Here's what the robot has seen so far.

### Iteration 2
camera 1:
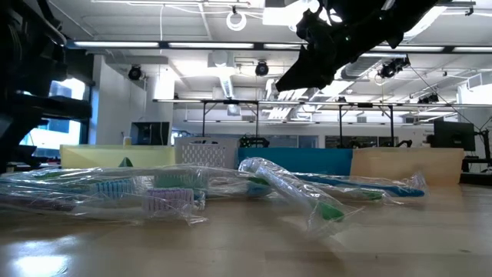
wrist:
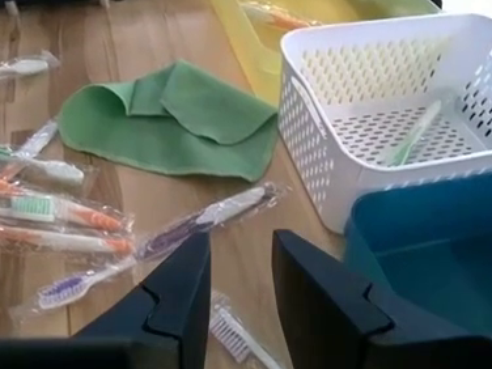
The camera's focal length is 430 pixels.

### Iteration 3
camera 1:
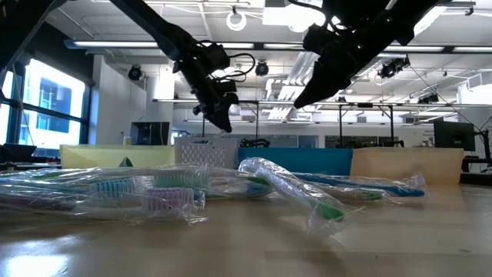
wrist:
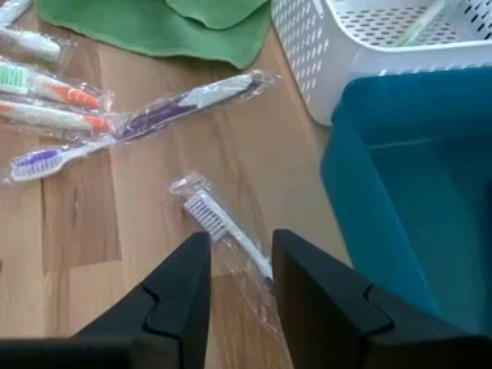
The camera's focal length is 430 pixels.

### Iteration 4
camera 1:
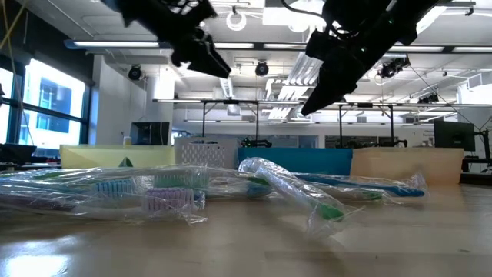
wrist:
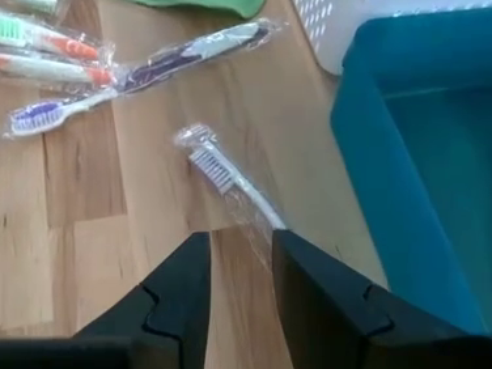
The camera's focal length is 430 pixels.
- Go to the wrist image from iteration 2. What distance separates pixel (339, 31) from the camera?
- 0.338m
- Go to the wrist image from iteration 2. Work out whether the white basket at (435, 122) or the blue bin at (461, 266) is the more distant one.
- The white basket
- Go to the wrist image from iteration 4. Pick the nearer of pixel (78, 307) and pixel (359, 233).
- Pixel (78, 307)
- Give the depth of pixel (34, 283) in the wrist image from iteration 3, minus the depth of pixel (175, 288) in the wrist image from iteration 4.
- 0.147m
